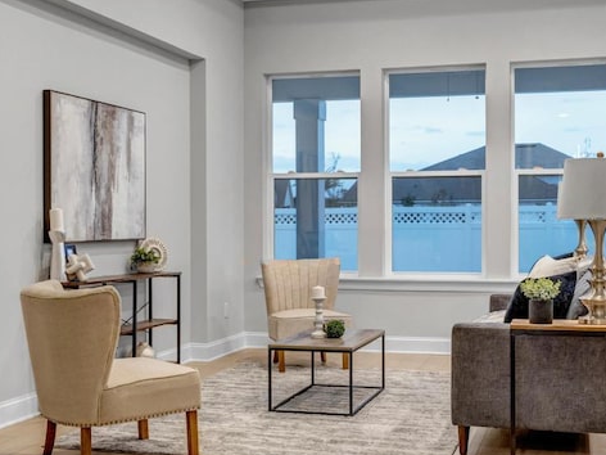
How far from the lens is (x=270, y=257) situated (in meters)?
7.35

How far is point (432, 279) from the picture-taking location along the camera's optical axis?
6892 mm

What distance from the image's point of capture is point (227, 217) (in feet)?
23.1

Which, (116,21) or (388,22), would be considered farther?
(388,22)

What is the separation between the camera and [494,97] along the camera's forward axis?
6.74 meters

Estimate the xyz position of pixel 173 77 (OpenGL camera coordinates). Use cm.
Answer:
(-100, 117, -644)

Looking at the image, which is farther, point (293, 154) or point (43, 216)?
point (293, 154)

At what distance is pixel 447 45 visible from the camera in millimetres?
6847

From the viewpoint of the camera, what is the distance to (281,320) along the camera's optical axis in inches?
235

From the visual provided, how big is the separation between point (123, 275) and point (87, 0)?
177cm

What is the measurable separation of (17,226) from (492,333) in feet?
8.68

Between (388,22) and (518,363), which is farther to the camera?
(388,22)

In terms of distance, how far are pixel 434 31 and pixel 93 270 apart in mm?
3505

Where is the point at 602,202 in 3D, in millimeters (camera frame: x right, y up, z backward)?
(1319, 110, -3555)

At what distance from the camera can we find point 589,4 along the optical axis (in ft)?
21.3

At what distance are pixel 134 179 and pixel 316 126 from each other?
212 centimetres

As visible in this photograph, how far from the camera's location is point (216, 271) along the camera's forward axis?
22.3 ft

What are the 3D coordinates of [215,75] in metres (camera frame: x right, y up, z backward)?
(-0.72, 1.25, -6.80)

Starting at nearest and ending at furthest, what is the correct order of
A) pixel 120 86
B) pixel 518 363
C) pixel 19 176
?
pixel 518 363 → pixel 19 176 → pixel 120 86

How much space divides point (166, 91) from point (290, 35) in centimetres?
146

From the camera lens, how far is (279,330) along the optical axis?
5.98 m

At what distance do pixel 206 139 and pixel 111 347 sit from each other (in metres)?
3.41

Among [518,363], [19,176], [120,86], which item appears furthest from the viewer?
[120,86]
